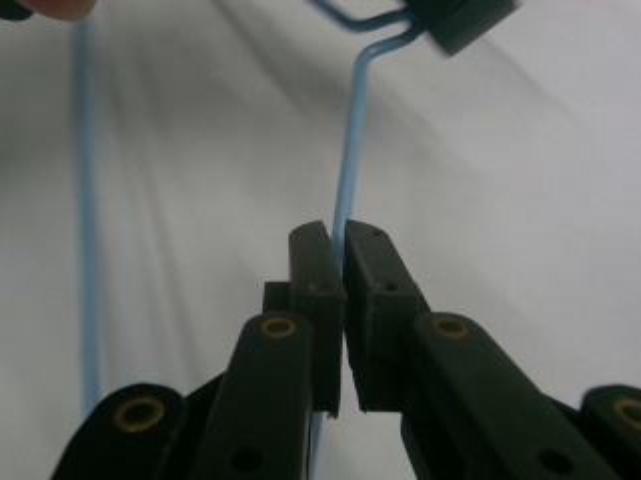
1. What is the depth value of the surface at 127,57? No need to be exact. Tell me briefly.
About 184 mm from the camera.
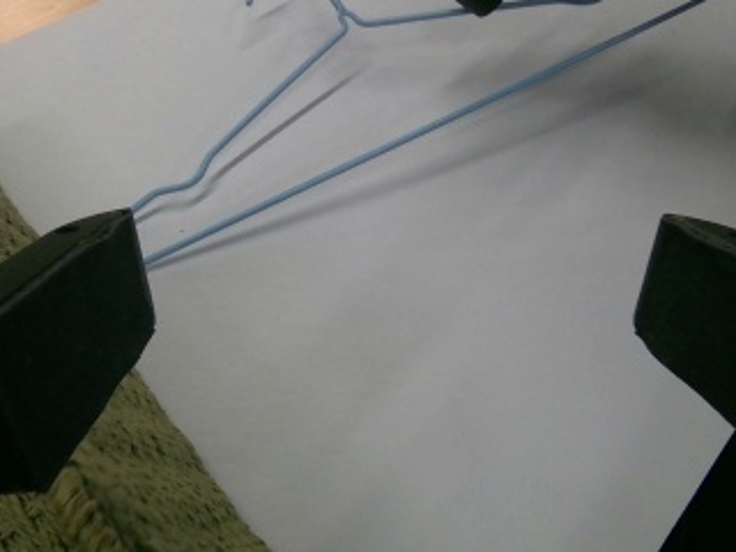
2. What is the depth value of the surface at 470,428? No need to be exact. Tell me briefly.
About 225 mm from the camera.
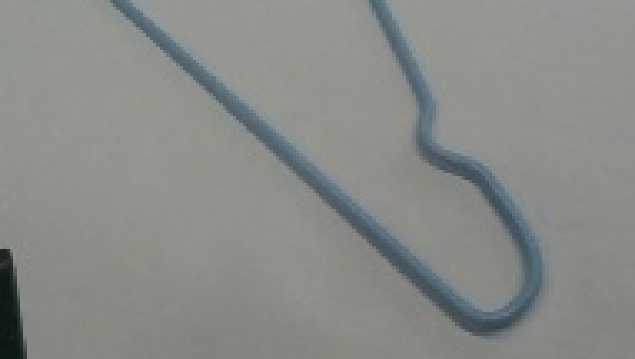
3. What is the depth value of the surface at 483,290? No need to be exact. Tell me briefly.
About 209 mm from the camera.
